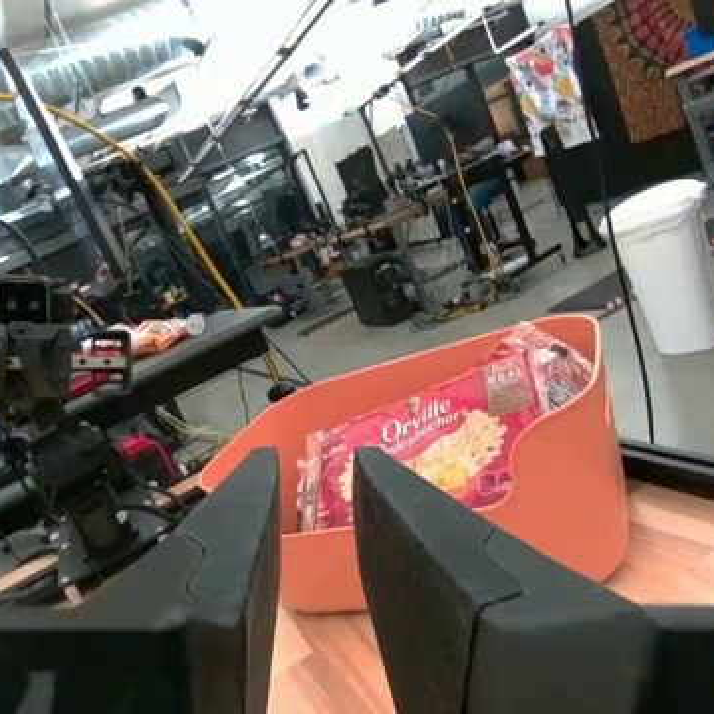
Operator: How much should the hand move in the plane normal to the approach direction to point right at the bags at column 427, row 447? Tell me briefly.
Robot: Move 0.098 meters to the right and 0.150 meters down.
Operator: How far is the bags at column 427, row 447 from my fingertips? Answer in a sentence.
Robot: The bags at column 427, row 447 is located 0.337 meters from the end effector's fingertips.
